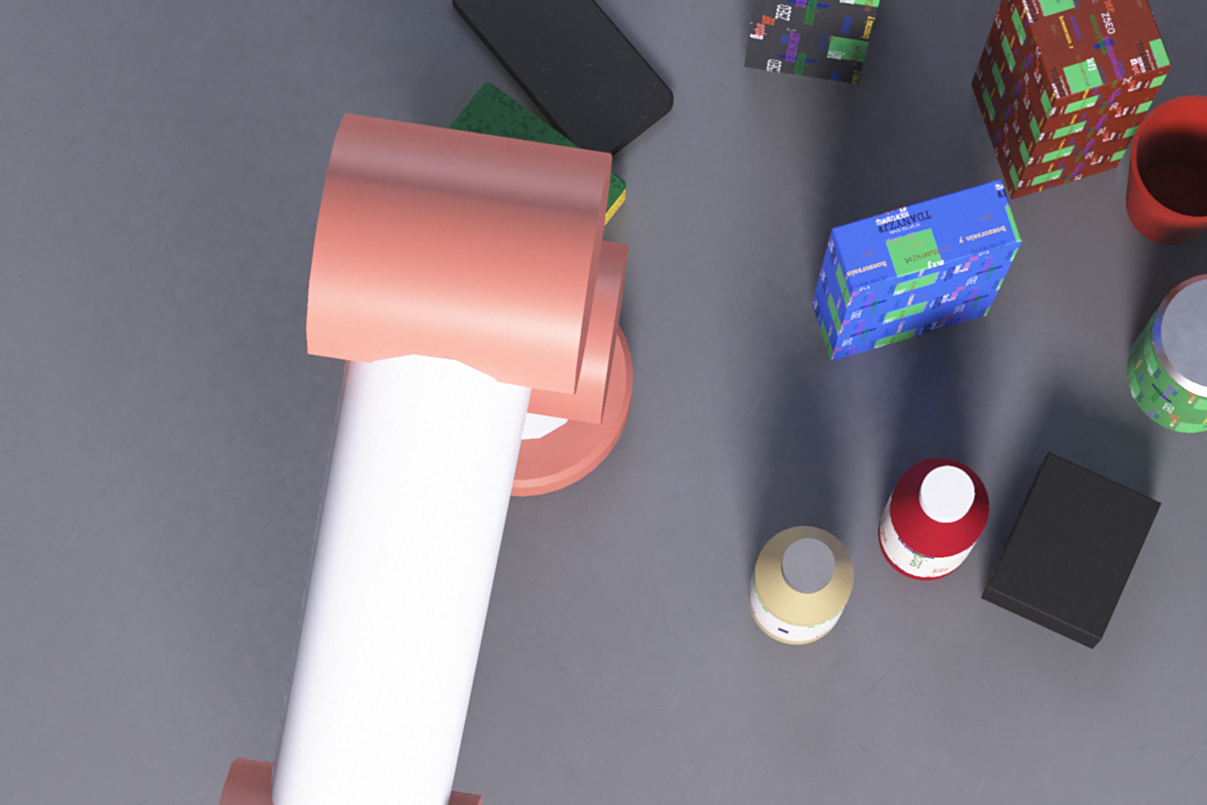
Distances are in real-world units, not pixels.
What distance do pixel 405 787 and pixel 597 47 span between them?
776mm

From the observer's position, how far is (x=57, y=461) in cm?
218.8

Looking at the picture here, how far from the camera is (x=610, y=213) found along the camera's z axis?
7.245 ft

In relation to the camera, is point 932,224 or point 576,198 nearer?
point 576,198

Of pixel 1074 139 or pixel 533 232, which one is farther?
pixel 1074 139

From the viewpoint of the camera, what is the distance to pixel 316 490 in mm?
2185

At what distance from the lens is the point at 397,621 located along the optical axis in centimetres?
153.3

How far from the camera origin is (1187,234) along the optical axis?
217.4 centimetres

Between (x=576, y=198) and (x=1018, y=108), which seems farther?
(x=1018, y=108)

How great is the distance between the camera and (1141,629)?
2.171m

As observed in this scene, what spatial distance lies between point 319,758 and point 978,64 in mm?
811

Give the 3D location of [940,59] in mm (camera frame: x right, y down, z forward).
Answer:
(209, -213, 2245)

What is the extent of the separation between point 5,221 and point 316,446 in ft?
0.783

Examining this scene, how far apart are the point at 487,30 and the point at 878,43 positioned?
24.2cm

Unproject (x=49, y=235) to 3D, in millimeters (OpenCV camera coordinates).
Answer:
(-339, -103, 2217)

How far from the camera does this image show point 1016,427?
7.206ft

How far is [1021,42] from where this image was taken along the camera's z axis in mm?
2061
